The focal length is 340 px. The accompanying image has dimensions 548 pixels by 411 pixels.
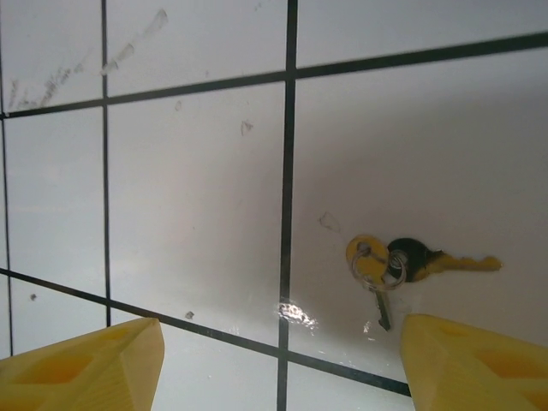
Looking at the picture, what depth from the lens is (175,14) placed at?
0.14m

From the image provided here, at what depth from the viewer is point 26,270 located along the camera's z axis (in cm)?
20.7

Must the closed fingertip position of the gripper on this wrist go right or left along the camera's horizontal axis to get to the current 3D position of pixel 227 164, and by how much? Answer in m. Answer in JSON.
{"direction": "left", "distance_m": 0.020}

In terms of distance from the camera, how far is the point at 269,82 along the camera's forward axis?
4.73 inches

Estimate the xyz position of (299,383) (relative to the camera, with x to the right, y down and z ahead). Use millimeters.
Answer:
(9, 63, 121)

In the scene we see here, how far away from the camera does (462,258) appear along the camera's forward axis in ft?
0.31

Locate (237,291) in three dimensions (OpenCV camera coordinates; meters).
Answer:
(-0.014, 0.032, 0.132)

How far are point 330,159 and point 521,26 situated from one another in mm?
60

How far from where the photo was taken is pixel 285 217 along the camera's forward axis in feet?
0.40

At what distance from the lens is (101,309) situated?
173mm

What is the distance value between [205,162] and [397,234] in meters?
0.08

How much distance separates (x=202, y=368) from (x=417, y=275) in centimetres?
9.7

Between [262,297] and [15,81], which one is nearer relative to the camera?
[262,297]

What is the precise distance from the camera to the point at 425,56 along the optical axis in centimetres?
9.6

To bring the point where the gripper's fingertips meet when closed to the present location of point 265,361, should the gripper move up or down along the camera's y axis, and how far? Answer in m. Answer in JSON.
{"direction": "down", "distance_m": 0.023}

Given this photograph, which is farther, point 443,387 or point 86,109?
point 86,109

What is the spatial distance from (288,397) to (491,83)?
0.12 m

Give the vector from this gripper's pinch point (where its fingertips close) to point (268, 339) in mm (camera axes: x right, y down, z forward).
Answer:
(-4, 15, 34)

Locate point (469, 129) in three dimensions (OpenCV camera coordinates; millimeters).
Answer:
(54, -22, 92)

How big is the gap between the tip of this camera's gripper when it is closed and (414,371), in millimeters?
35

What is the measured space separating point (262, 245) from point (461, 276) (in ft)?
0.21

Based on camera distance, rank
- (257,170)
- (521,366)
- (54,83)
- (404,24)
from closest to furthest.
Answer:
(521,366) → (404,24) → (257,170) → (54,83)

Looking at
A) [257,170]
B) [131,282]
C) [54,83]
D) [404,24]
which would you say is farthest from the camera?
[54,83]

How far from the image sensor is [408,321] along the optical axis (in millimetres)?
91

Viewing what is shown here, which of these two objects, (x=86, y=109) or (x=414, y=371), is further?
(x=86, y=109)

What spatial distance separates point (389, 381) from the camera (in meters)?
0.11
